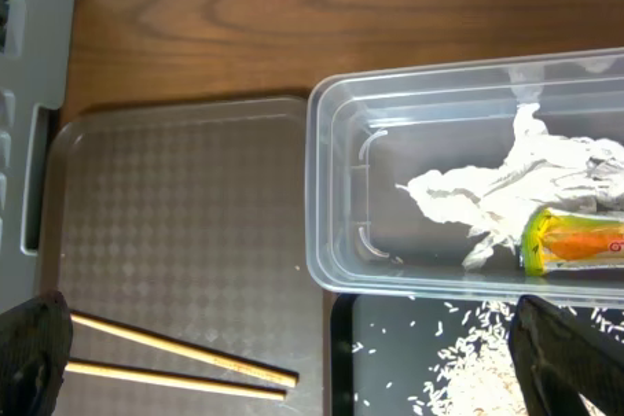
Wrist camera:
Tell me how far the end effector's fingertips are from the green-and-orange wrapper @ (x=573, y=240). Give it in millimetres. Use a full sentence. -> Measured at the fingertips, my distance to the green-and-orange wrapper is 268 mm.
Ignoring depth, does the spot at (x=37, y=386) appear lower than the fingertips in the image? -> Yes.
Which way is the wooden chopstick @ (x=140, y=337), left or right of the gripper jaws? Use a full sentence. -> To line up with the wooden chopstick @ (x=140, y=337), the gripper must shift left.
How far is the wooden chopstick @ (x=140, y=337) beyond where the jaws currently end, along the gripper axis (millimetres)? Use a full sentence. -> In the gripper's forward direction, the gap from the tips to the wooden chopstick @ (x=140, y=337) measures 234 mm.
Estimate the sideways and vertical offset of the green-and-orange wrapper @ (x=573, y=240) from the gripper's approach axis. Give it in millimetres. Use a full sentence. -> The alignment correction needed for the green-and-orange wrapper @ (x=573, y=240) in the gripper frame is 186 mm right and 90 mm down.
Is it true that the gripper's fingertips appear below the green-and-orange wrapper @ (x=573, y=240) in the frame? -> Yes.
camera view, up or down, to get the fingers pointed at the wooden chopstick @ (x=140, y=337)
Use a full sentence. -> In this camera frame, the fingers aim at the wooden chopstick @ (x=140, y=337) once they move down.
